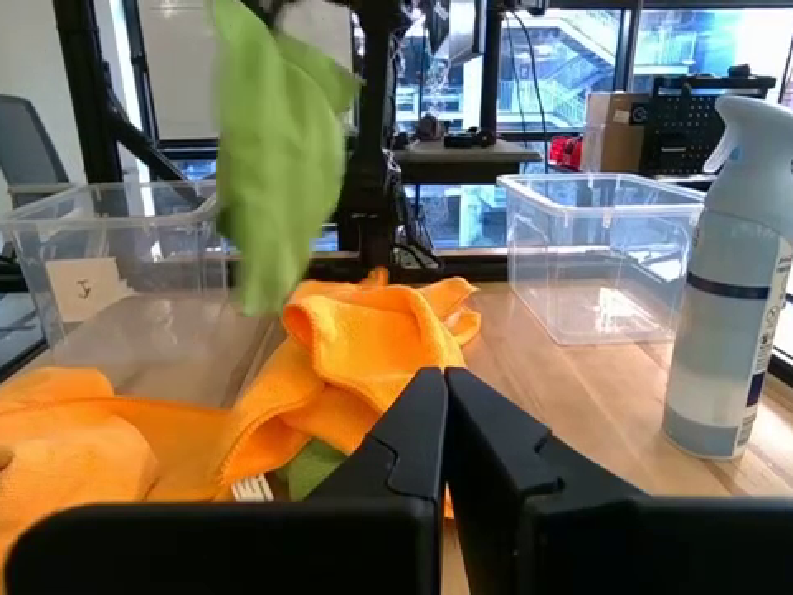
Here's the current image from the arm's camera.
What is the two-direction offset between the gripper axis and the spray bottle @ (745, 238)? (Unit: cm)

right: 20.4, down: 2.5

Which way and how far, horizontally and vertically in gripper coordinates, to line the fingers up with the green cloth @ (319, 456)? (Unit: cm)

left: 5.8, down: 14.7

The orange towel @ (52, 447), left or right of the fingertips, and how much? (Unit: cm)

left: 20.4

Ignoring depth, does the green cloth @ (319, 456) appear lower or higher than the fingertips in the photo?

lower

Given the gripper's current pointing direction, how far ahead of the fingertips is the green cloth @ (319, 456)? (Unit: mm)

173

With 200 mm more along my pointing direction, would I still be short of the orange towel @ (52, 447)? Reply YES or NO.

NO

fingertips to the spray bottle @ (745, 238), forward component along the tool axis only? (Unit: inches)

8.9

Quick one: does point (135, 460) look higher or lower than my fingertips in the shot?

lower

